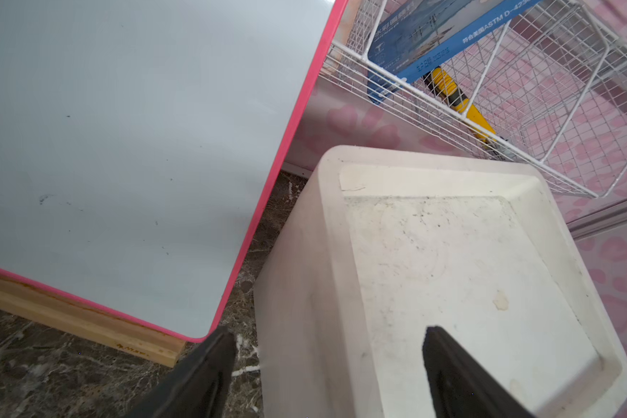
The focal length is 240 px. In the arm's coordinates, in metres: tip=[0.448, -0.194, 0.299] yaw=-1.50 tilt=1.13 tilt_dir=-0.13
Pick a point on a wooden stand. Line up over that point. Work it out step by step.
Wooden stand: at (58, 312)
Spot straight below the gripper: (297, 350)
Error right in the picture ≈ -0.184 m
Error up in the picture ≈ 0.038 m
Picture right, in the arm's axes = (cos(yaw), sin(yaw)) = (cos(-1.50), sin(-1.50)) = (0.071, -0.997)
Picture up, in the arm's axes = (-sin(yaw), cos(yaw)) = (0.997, 0.071)
Move = error right * picture right + error up * picture up = -0.184 * (0.071, -0.997) + 0.038 * (0.997, 0.071) = (0.025, 0.186) m
New position = tip + move = (0.448, -0.194) + (0.025, 0.186) = (0.473, -0.008) m
Distance to move = sqrt(0.025^2 + 0.186^2) = 0.188 m
Lined up before the move (within 0.02 m)? 0.188 >= 0.02, so no
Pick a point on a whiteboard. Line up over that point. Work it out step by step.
Whiteboard: at (147, 85)
Spot straight below the gripper: (297, 350)
Error right in the picture ≈ -0.112 m
Error up in the picture ≈ 0.121 m
Picture right, in the arm's axes = (cos(yaw), sin(yaw)) = (cos(-1.50), sin(-1.50)) = (0.071, -0.997)
Picture up, in the arm's axes = (-sin(yaw), cos(yaw)) = (0.997, 0.071)
Move = error right * picture right + error up * picture up = -0.112 * (0.071, -0.997) + 0.121 * (0.997, 0.071) = (0.113, 0.120) m
New position = tip + move = (0.448, -0.194) + (0.113, 0.120) = (0.561, -0.074) m
Distance to move = sqrt(0.113^2 + 0.120^2) = 0.165 m
Lined up before the move (within 0.02 m)? 0.165 >= 0.02, so no
